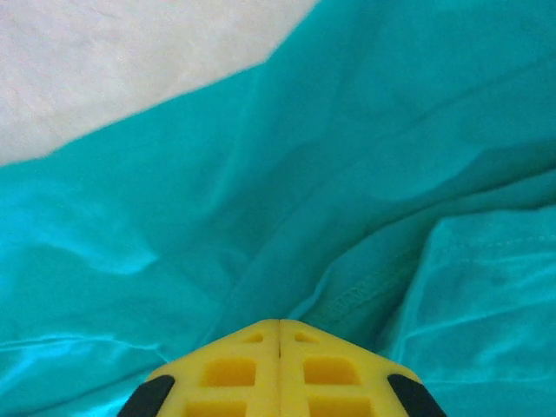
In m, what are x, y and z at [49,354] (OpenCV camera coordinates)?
(-0.110, 0.072, 0.166)

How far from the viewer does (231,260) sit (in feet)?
0.467

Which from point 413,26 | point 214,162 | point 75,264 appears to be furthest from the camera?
point 75,264

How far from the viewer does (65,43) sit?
13.5 cm

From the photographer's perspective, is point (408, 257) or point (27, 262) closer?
point (408, 257)

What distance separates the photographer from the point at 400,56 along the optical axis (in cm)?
11.7

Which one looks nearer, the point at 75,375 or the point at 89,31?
the point at 89,31

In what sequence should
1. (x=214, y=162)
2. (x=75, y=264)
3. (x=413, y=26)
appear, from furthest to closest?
(x=75, y=264), (x=214, y=162), (x=413, y=26)

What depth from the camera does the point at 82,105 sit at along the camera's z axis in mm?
140

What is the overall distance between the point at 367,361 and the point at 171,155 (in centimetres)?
10.6

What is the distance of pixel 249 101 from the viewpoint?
0.127 metres

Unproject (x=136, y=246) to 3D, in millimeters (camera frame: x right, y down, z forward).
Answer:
(-59, 16, 148)

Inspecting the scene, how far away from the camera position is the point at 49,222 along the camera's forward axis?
152 millimetres

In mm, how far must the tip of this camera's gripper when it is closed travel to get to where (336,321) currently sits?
48

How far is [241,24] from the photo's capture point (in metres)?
0.122

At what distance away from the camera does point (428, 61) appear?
0.116 meters

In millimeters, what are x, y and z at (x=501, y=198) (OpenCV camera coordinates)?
(80, -4, 119)

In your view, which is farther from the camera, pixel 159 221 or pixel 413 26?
pixel 159 221

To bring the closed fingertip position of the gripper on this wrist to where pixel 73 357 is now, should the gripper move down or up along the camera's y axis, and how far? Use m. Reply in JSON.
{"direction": "down", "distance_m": 0.037}

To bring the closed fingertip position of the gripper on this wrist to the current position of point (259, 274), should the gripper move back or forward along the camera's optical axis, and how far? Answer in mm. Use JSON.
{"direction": "forward", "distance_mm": 46}

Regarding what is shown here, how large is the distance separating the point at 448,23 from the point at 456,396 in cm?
14.0

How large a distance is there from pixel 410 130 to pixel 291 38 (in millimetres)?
54

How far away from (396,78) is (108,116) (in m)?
0.113

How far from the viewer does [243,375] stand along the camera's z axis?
0.072 m

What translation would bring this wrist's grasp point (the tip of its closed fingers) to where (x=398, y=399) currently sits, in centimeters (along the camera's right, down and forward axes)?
(1.9, -0.4, -3.7)

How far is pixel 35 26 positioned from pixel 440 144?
16.3 cm

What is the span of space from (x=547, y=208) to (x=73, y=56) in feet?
0.609
